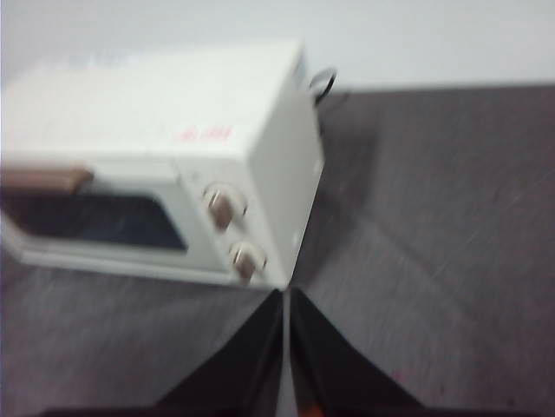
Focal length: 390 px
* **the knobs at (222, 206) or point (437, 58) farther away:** point (437, 58)
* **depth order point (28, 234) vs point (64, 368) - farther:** point (28, 234)
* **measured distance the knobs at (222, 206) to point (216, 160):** 1.6 in
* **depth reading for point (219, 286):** 17.6 in
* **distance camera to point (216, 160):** 11.1 in
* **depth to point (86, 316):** 17.8 in
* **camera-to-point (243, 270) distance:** 14.1 in
